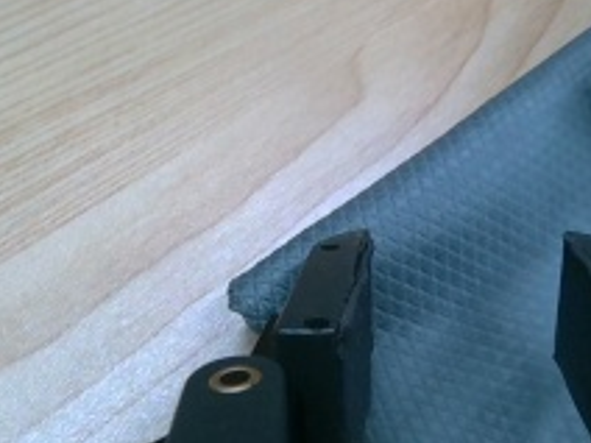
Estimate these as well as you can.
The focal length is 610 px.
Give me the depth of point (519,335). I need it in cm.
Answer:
9.5
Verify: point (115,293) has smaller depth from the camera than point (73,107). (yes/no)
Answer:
Yes
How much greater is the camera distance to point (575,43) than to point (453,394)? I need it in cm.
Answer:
5.5
